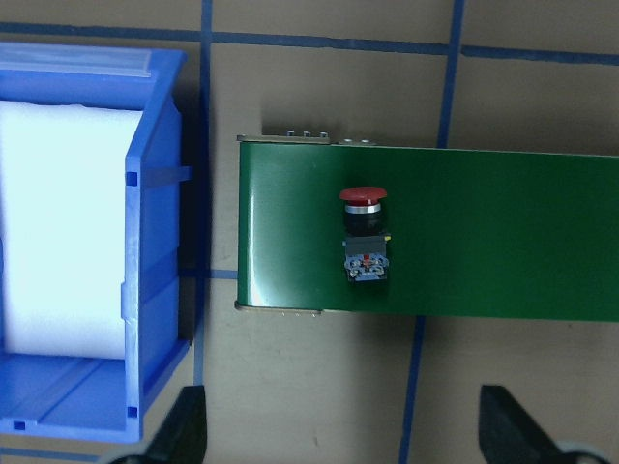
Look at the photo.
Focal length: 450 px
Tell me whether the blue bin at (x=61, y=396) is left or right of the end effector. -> left
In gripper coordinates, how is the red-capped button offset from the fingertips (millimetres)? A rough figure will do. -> right: 26 mm, up: 64 mm, forward: 236 mm
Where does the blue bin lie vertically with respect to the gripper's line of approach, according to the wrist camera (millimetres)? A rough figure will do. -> down: 116 mm
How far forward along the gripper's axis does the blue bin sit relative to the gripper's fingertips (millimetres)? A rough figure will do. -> approximately 228 mm
